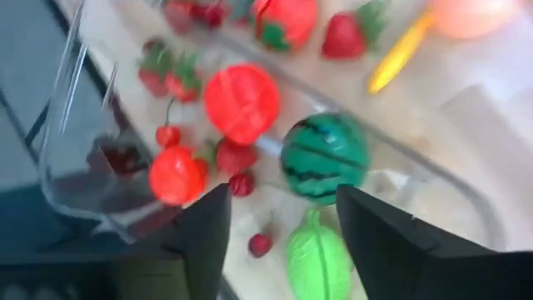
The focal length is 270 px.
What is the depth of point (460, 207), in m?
0.191
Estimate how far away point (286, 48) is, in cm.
20.2
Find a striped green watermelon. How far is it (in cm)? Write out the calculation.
Pixel: (324, 158)
Edge pixels: (288, 182), (361, 130)
Span in the image = √((361 - 288)² + (182 - 130)²) = 90 px
Real span ≈ 5.7 cm
Distance from the camera = focal length · real span / span in the image = 270 · 5.7 / 90 = 17.1 cm
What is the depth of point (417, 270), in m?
0.061
